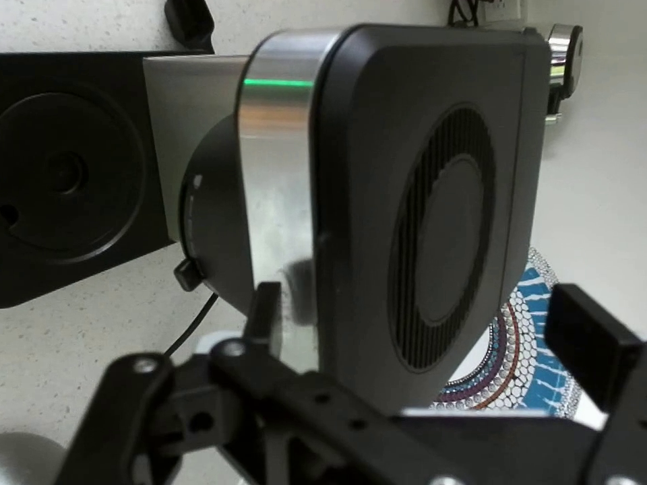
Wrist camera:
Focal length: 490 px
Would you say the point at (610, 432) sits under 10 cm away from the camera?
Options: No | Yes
Yes
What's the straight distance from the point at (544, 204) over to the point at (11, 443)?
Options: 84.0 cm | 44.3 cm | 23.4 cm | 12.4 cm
84.0 cm
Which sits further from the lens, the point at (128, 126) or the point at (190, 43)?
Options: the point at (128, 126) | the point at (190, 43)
the point at (190, 43)
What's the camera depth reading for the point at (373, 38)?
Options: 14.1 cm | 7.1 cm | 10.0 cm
14.1 cm
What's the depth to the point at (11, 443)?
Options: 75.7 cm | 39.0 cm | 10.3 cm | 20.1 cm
39.0 cm
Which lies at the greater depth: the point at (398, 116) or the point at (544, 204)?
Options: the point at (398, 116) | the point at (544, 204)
the point at (544, 204)
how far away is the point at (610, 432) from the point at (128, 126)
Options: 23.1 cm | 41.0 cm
41.0 cm
